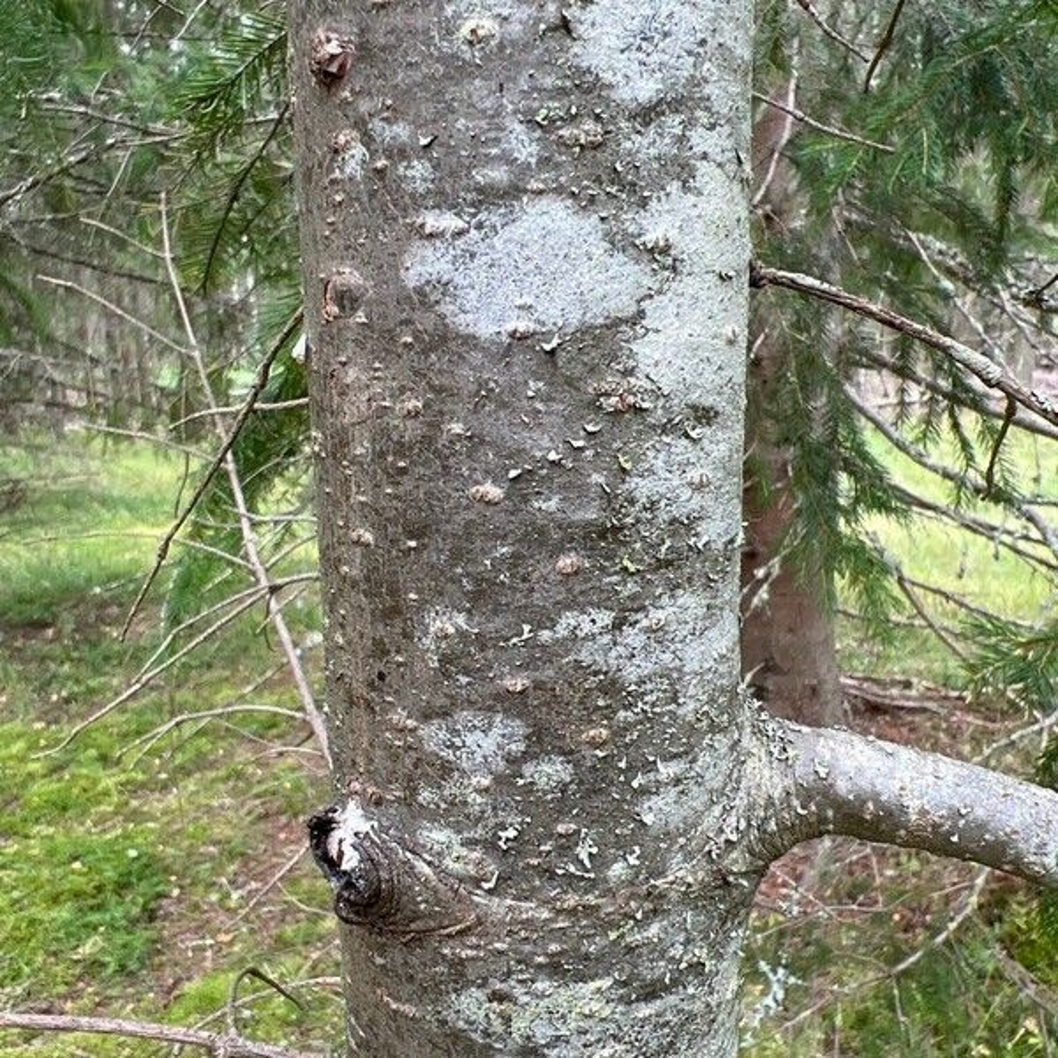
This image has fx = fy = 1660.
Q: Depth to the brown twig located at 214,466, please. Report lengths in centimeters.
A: 82.9 centimeters, roughly.
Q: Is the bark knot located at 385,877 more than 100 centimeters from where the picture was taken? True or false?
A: false
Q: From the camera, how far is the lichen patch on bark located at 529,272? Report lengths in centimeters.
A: I'd estimate 57.1 centimeters.
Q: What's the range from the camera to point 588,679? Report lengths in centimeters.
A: 59.3 centimeters from the camera.
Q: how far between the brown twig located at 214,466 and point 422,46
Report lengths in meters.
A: Just about 0.321 meters.
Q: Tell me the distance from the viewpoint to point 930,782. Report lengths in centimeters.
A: Maybe 65.0 centimeters.
